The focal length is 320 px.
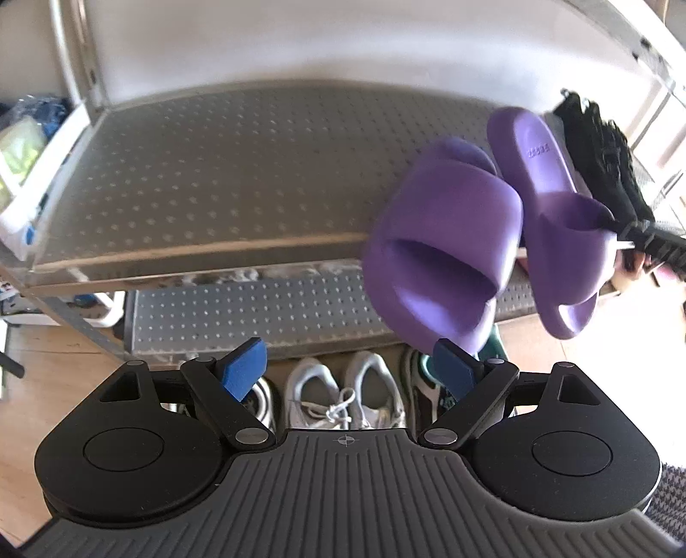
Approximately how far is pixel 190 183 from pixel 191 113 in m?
0.140

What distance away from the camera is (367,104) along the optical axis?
394 millimetres

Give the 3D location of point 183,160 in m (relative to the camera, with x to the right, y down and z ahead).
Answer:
(-0.178, -0.120, 0.300)

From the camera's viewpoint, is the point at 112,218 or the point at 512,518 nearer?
the point at 512,518

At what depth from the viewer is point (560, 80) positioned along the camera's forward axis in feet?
1.459

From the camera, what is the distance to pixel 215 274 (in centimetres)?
24.8

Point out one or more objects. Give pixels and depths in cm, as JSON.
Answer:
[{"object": "perforated metal shelf", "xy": [240, 172], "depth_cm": 29.8}]

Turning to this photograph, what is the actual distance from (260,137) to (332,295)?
292 millimetres

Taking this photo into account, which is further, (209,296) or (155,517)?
(209,296)

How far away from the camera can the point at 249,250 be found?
0.258 m

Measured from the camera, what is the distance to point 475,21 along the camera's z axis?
352 millimetres

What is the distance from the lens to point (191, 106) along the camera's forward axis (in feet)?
1.157

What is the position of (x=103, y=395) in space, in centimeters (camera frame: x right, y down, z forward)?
(-7.0, 3.5, 6.6)

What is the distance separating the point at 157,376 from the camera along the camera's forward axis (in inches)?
3.35

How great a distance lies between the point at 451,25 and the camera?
1.179 ft

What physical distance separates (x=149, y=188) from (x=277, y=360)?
0.337 m
